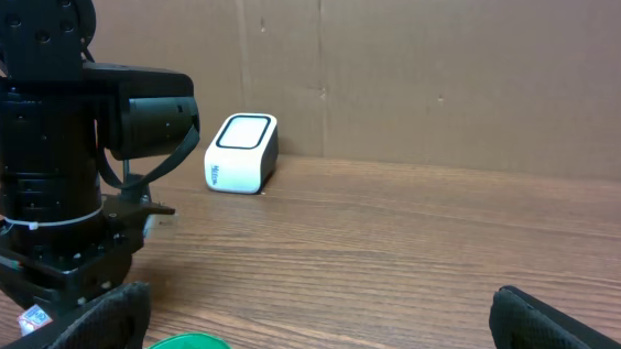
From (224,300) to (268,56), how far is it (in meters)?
0.417

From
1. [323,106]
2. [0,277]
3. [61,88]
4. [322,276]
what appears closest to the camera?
[61,88]

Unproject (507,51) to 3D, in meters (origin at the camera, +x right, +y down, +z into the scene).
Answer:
(0.286, -0.179, 0.505)

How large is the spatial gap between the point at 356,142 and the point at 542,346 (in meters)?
0.568

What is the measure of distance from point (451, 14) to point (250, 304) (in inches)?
18.51

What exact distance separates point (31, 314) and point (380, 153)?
1.668 ft

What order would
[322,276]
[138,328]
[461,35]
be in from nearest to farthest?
[138,328] → [322,276] → [461,35]

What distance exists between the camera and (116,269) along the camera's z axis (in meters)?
0.272

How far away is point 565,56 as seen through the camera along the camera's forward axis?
48.7cm

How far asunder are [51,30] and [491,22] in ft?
1.694

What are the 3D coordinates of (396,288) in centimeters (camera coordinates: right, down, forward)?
(8.6, 11.3, 35.0)

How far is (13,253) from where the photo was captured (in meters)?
0.243

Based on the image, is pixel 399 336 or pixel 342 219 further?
pixel 342 219

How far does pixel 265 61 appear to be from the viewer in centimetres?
61.6

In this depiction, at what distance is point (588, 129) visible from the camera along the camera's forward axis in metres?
0.516

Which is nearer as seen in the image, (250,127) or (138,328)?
(138,328)

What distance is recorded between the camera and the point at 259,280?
1.217ft

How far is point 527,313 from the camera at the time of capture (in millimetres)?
77

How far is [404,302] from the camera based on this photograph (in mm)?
335

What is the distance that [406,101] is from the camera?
57.7 centimetres

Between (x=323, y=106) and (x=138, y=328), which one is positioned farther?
(x=323, y=106)

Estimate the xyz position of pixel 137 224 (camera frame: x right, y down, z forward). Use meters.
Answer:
(-0.143, 0.041, 0.299)

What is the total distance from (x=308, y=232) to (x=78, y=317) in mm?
375
